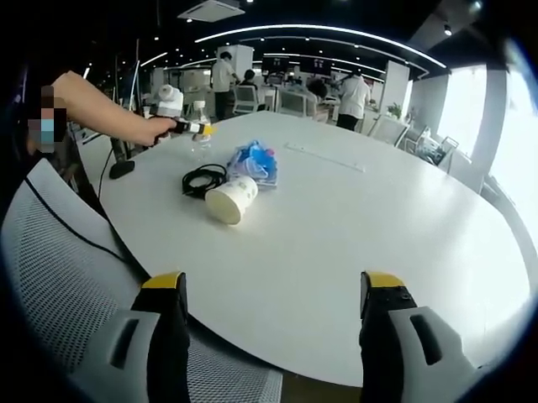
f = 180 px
For the cup, the width is 64 mm.
The physical length of the cup comes to roughly 96 mm.
